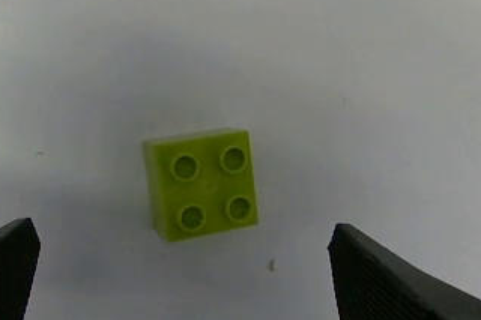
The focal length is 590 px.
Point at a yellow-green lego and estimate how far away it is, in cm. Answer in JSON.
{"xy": [197, 172], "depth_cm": 18.2}
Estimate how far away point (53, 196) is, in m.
0.190
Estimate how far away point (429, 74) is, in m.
0.227
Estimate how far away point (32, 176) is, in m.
0.187
